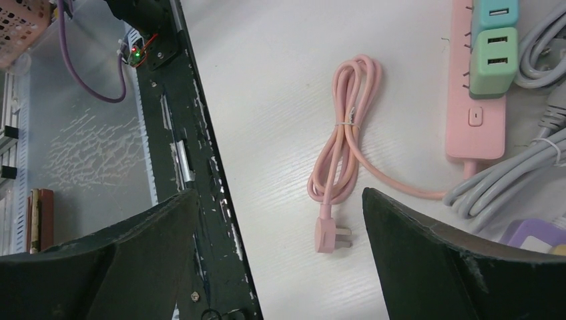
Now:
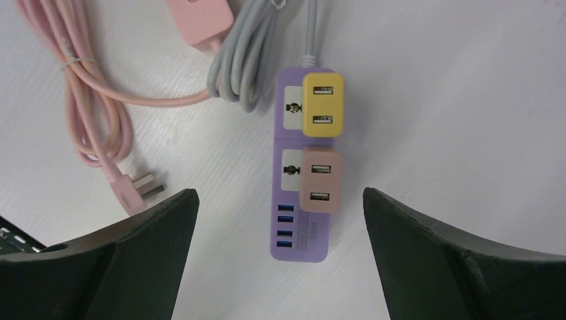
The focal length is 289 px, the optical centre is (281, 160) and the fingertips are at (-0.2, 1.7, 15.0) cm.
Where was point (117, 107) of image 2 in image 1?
[355, 166]
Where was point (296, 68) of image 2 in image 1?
[546, 223]
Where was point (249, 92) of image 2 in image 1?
[485, 220]
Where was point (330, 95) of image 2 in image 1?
out of view
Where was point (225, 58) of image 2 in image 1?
[483, 184]
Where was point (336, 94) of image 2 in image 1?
out of view
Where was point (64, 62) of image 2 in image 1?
[342, 121]
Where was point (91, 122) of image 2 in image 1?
[334, 167]
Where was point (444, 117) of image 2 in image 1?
out of view
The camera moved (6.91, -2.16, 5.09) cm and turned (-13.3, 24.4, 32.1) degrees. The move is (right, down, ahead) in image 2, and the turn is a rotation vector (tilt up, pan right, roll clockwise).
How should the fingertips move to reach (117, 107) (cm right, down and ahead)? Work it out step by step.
Match in image 1: (355, 166)
Lens distortion: small
Corrected for the turn = (355, 166) rotated by (13.3, -24.4, -32.1) degrees = (209, 94)
Disparity in x = 209 - 117 = 92 px
Pixels from centre = 209 - 281 = -72 px
Depth = (focal length * move right - pixels from centre * move ahead) / disparity = (289 * 6.91 - (-72) * 5.09) / 92 = (1996.99 - (-366.48)) / 92 = 2363.47 / 92 = 25.7 cm
Right of the camera = (x - centre x) * depth / focal length = (117 - 281) * 25.7 / 289 = -14.6 cm
Down from the camera = (y - centre y) * depth / focal length = (107 - 160) * 25.7 / 289 = -4.7 cm
From the fingertips = (right, down, depth) - fingertips = (-14.6, -4.7, 25.7) - (-0.2, 1.7, 15.0) = (-14.4, -6.4, 10.7) cm
Between the fingers? no
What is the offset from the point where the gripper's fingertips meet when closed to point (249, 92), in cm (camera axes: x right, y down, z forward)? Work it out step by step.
Match in image 1: (485, 220)
Lens distortion: small
Corrected for the turn = (485, 220) rotated by (13.3, -24.4, -32.1) degrees = (326, 82)
Disparity in x = 326 - 249 = 77 px
Pixels from centre = 326 - 281 = 45 px
Depth = (focal length * move right - pixels from centre * move ahead) / disparity = (289 * 6.91 - 45 * 5.09) / 77 = (1996.99 - 229.05) / 77 = 1767.94 / 77 = 23.0 cm
Right of the camera = (x - centre x) * depth / focal length = (249 - 281) * 23.0 / 289 = -2.5 cm
Down from the camera = (y - centre y) * depth / focal length = (92 - 160) * 23.0 / 289 = -5.4 cm
From the fingertips = (right, down, depth) - fingertips = (-2.5, -5.4, 23.0) - (-0.2, 1.7, 15.0) = (-2.3, -7.1, 8.0) cm
Between the fingers? no
